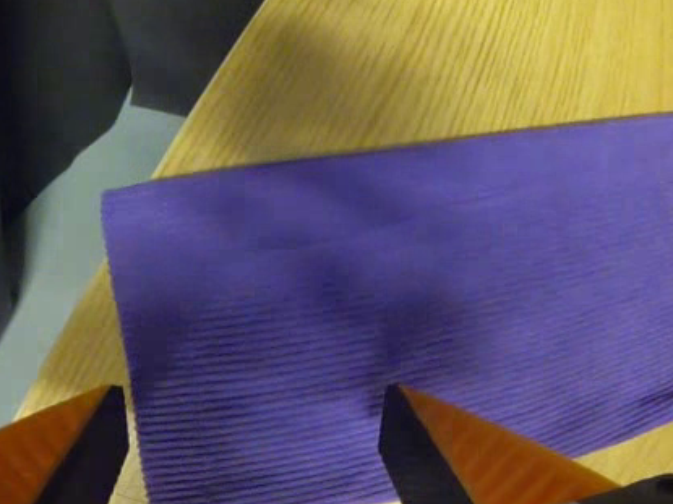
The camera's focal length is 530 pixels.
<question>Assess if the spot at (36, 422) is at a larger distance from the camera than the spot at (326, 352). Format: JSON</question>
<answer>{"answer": false}</answer>
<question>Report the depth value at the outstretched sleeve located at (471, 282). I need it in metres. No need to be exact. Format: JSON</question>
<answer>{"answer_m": 0.17}</answer>
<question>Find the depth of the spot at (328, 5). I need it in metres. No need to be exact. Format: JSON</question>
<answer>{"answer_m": 0.18}</answer>
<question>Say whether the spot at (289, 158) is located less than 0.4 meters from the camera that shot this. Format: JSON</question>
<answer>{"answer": true}</answer>
